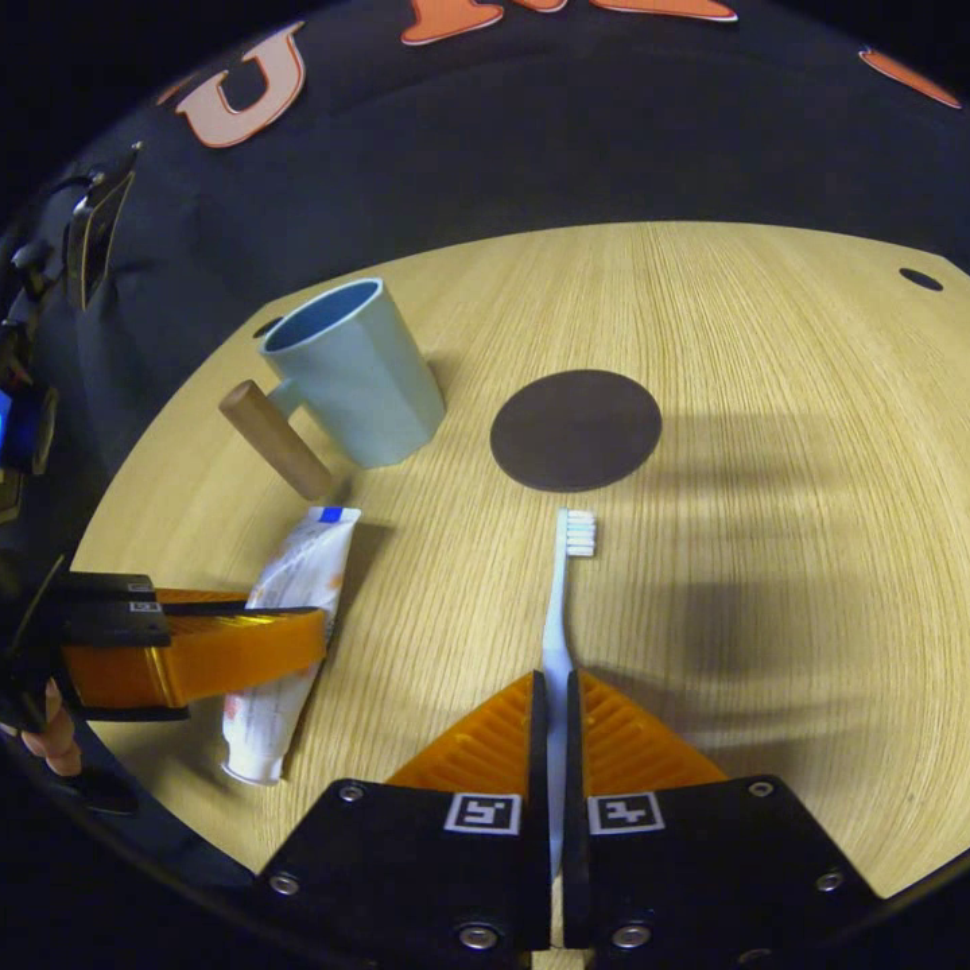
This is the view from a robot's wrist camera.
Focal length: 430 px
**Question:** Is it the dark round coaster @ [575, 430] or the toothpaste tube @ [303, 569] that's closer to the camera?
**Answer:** toothpaste tube

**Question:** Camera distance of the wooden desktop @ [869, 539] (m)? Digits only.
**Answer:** 0.156

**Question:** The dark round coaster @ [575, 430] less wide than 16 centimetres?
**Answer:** Yes

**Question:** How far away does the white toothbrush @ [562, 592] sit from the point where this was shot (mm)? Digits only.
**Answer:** 169

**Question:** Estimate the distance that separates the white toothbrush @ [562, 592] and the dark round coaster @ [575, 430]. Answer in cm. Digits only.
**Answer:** 10.2

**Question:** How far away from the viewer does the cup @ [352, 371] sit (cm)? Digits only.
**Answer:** 17.6

